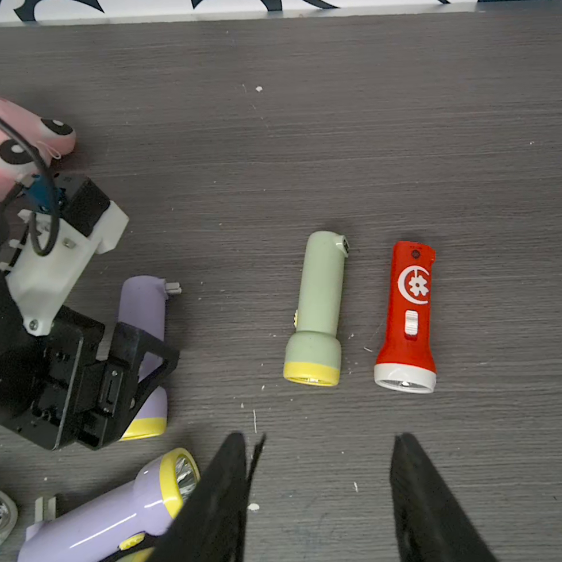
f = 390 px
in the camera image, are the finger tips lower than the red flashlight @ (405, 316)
yes
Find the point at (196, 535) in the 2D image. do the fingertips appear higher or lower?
higher
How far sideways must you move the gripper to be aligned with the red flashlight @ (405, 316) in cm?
6.0 to the right
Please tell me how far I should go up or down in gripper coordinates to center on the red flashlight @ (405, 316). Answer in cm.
10.7 down
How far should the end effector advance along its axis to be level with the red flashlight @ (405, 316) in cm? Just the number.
18.5
